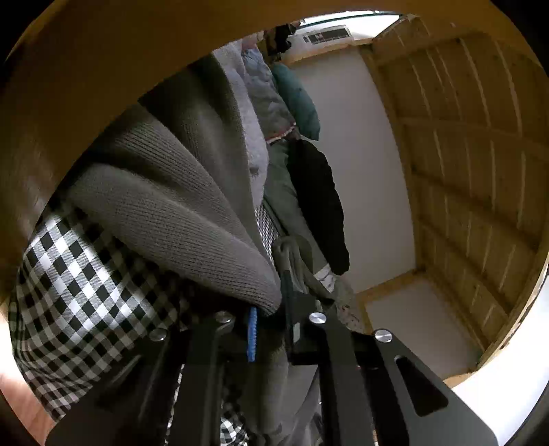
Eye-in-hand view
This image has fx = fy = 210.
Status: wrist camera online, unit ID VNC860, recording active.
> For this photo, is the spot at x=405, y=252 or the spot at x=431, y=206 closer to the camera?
Should be the spot at x=431, y=206.
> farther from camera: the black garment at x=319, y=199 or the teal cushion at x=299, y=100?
The teal cushion is the more distant one.
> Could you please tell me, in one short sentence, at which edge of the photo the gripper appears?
The gripper appears at the bottom edge of the photo.
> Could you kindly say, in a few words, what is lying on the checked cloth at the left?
Grey fabric
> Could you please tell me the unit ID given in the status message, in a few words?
VNC860
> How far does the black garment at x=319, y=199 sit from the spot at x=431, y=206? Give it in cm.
Just about 111.0cm.
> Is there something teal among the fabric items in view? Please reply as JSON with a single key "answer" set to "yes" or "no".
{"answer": "yes"}
